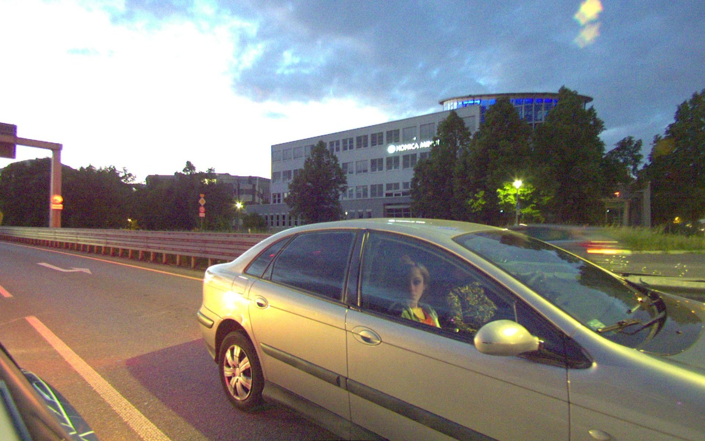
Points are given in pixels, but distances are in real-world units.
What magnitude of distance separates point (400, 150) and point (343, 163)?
393 inches

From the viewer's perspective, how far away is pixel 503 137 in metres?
28.7

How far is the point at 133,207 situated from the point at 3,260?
43260 millimetres

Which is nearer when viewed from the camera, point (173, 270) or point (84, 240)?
point (173, 270)

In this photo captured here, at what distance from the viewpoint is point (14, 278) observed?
10.3 metres

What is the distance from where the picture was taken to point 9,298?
7.45 metres

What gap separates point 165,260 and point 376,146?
42895 mm

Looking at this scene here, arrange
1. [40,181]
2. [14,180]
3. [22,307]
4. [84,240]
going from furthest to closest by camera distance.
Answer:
[14,180] → [40,181] → [84,240] → [22,307]

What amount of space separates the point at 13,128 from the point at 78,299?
23797 millimetres

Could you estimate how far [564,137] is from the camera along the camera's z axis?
91.3 feet

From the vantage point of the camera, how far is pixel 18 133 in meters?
24.2

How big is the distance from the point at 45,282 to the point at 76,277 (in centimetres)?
92

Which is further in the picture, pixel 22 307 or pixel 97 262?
pixel 97 262

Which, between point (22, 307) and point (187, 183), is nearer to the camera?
point (22, 307)

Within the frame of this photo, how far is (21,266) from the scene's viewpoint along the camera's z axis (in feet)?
42.3

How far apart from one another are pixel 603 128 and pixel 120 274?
1347 inches

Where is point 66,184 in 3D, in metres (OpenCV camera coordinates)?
(-37.84, -4.57, 49.37)

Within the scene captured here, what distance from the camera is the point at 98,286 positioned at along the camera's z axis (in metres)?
8.69

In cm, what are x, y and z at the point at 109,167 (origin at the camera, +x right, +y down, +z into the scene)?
(-4345, -923, 6710)

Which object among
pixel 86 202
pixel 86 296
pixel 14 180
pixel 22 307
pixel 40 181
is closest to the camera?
pixel 22 307

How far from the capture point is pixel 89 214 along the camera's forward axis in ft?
168

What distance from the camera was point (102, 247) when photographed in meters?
16.5

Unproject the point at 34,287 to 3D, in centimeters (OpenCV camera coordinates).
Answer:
(-744, 157, 873)
